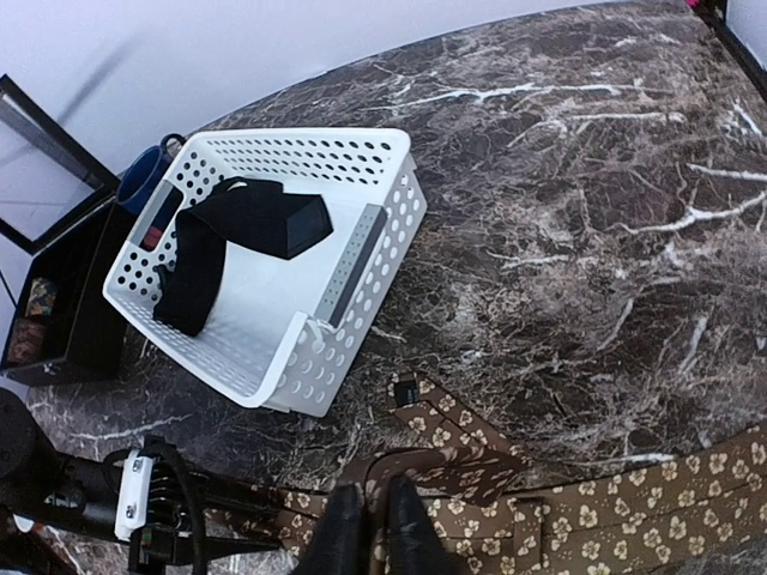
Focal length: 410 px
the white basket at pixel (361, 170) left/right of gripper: Left
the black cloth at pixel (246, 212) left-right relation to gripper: Left
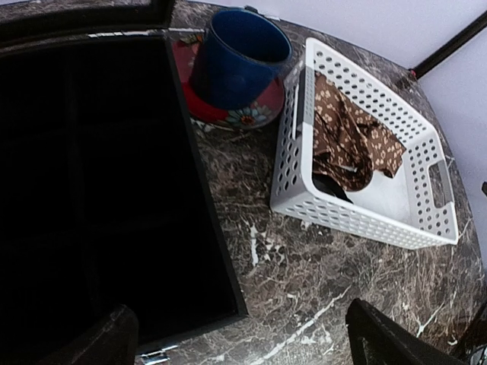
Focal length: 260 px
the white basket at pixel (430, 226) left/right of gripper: Right
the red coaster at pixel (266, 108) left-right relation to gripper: Right
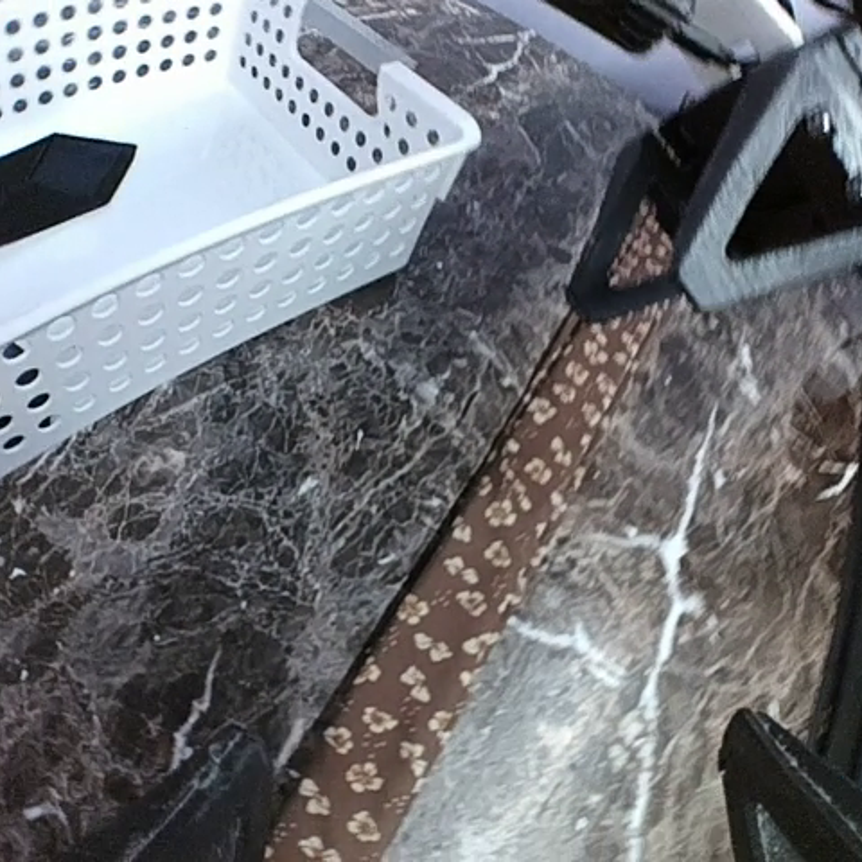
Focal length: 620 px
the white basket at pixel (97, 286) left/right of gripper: Left
